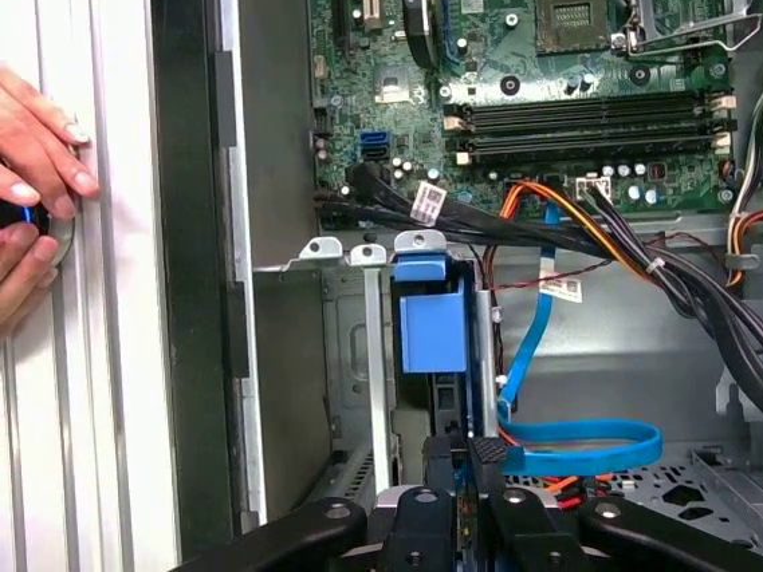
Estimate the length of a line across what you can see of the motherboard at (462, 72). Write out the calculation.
Physical size ≈ 24.4 cm
Edges: (311, 72), (730, 72)
Apparent size = 730 − 311 = 419 px
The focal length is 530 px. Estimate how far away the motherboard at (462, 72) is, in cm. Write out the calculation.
Distance from the camera = focal length × physical size ÷ apparent size = 530 × 24.4 ÷ 419 = 30.9 cm
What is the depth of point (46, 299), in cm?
36.5
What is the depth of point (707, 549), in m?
0.096
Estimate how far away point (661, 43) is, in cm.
30.3
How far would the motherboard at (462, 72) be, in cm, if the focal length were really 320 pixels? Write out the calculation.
Distance from the camera = focal length × physical size ÷ apparent size = 320 × 24.4 ÷ 419 = 18.6 cm
